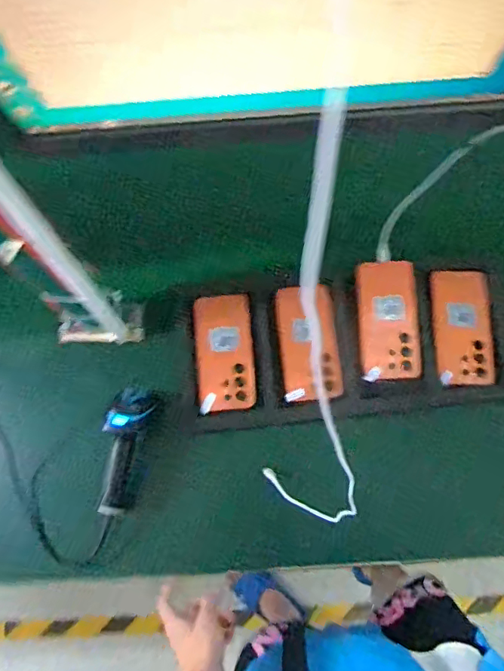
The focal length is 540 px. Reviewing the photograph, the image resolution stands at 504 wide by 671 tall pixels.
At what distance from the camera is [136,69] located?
33.4cm

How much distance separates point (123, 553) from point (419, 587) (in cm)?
45.5

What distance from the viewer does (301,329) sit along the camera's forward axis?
0.80 metres

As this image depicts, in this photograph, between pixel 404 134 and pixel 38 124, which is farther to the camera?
pixel 404 134

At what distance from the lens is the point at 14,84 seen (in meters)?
0.34

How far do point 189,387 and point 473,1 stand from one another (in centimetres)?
60.2

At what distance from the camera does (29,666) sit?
1368mm

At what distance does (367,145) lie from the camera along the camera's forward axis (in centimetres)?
75.4

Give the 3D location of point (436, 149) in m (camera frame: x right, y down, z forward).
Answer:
(0.269, -0.271, 0.781)

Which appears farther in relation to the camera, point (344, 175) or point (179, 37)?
point (344, 175)

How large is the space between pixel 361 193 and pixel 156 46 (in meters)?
0.52

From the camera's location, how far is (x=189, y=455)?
77.1cm

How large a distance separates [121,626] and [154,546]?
800 mm

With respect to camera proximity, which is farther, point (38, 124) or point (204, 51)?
point (38, 124)

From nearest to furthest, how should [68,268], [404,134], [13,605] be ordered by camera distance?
[68,268], [404,134], [13,605]

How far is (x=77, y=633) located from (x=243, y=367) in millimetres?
1024

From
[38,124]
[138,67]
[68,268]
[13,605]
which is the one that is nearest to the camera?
[138,67]

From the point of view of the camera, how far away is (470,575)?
1.28 m

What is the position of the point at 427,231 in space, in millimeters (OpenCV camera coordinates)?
(271, -160, 828)

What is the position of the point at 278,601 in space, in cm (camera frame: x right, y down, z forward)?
(6.6, 67.2, 135.1)

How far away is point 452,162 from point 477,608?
1.06 metres

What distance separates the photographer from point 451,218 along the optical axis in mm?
824

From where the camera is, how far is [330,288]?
2.664 feet
